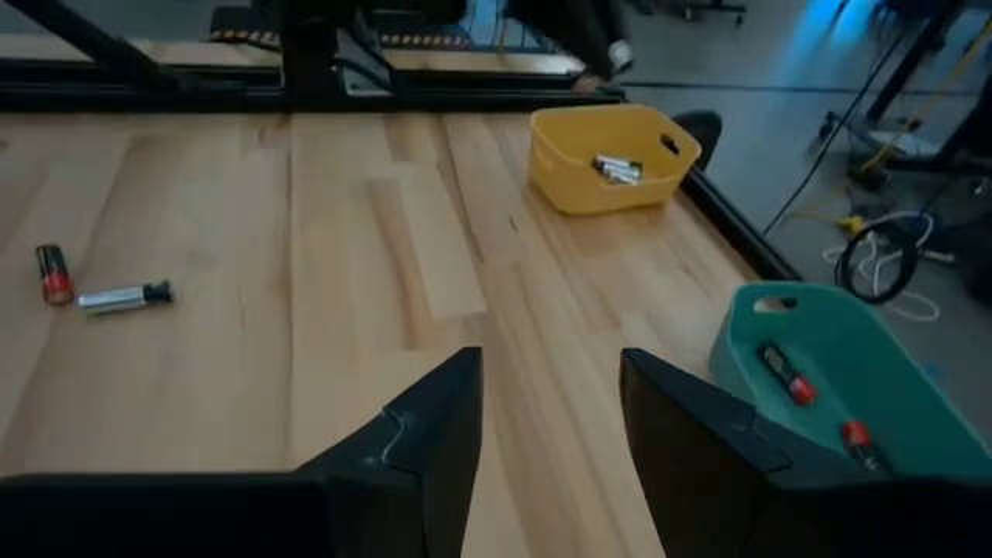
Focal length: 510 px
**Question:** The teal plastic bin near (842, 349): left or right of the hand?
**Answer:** Relative to my fingers, the teal plastic bin near (842, 349) is on my right.

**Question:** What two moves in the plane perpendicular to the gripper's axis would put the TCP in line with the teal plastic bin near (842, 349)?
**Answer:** The alignment correction needed for the teal plastic bin near (842, 349) in the tool frame is 227 mm right and 111 mm down.

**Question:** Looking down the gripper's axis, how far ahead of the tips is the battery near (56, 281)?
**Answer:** The forward offset of the battery near (56, 281) from the gripper's fingertips along the gripper's axis is 203 mm.

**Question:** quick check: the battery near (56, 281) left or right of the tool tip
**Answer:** In the photo, the battery near (56, 281) is found to the left of the gripper.

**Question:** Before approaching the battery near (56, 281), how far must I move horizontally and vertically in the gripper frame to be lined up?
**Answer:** In gripper coordinates, pointing the fingers straight at the battery near (56, 281) calls for a shift of 295 mm left and 56 mm down.

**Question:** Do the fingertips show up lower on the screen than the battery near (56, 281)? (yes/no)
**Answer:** Yes.

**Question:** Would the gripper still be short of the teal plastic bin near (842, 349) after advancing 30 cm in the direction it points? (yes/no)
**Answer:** no

